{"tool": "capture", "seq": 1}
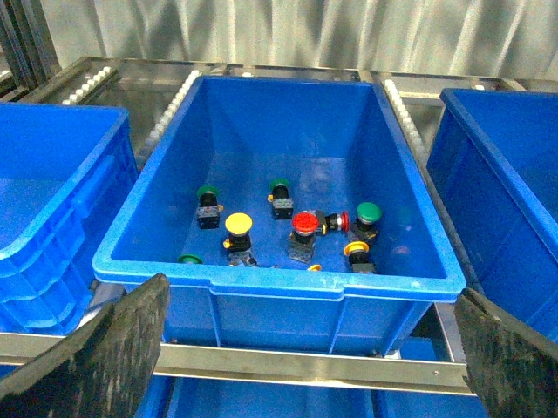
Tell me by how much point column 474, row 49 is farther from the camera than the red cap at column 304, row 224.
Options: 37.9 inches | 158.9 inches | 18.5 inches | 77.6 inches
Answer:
18.5 inches
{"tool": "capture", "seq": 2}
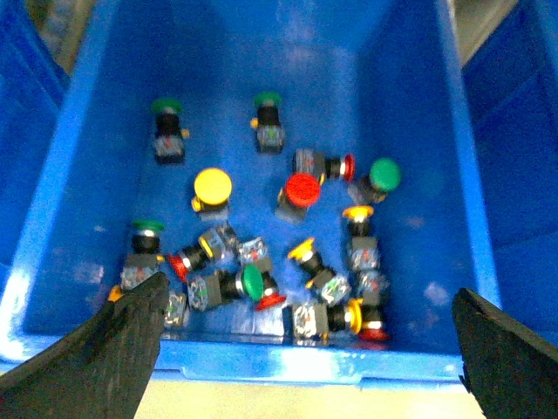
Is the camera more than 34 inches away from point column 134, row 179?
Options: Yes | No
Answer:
No
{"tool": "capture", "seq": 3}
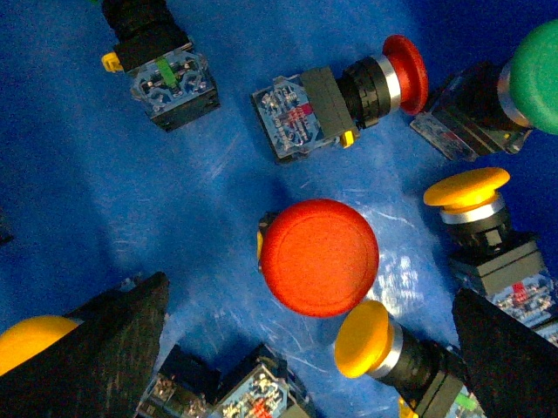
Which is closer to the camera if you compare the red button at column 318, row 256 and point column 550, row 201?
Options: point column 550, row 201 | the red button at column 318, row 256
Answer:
the red button at column 318, row 256
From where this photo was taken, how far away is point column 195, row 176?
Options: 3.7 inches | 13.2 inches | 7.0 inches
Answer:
7.0 inches
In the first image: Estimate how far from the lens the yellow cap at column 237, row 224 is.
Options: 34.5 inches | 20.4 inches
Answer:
20.4 inches
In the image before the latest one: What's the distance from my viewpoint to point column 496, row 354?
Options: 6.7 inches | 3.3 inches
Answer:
3.3 inches
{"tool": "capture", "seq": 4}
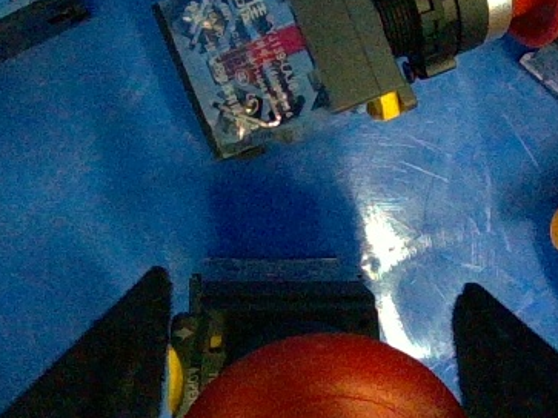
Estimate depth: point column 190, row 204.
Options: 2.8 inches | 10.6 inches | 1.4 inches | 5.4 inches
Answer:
5.4 inches
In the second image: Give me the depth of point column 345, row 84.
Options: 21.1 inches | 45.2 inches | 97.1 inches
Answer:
21.1 inches
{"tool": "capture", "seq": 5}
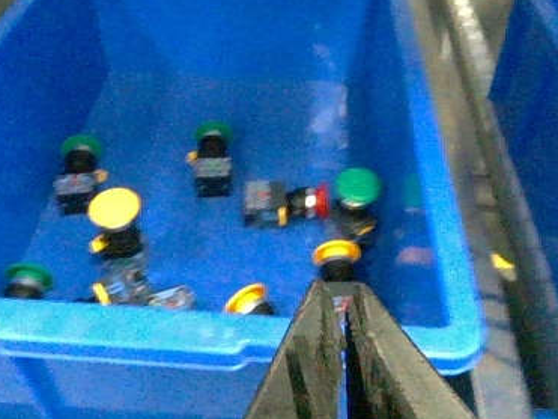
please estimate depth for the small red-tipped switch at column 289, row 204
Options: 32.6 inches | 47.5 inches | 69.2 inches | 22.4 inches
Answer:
22.4 inches
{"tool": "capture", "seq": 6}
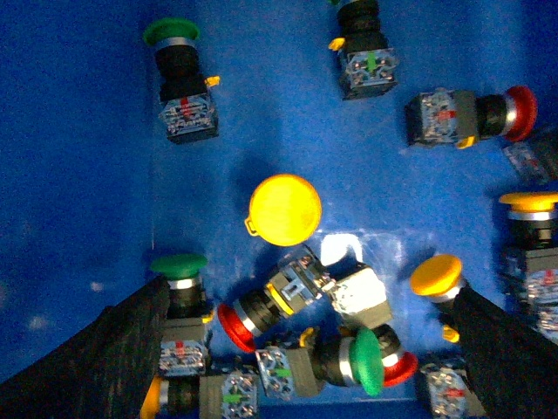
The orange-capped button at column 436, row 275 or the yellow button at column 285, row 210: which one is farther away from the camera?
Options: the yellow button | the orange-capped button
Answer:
the orange-capped button
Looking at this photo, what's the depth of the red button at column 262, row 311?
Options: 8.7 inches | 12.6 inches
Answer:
8.7 inches
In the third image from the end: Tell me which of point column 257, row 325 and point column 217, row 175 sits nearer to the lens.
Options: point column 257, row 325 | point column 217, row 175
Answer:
point column 257, row 325
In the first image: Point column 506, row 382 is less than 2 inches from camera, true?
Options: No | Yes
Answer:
No
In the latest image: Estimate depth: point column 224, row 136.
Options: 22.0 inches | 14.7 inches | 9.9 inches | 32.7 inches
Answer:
9.9 inches
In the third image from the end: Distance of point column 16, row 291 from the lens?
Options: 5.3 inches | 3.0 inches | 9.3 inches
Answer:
5.3 inches
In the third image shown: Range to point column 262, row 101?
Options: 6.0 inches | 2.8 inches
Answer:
6.0 inches
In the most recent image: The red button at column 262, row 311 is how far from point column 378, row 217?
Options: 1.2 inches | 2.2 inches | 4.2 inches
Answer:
4.2 inches
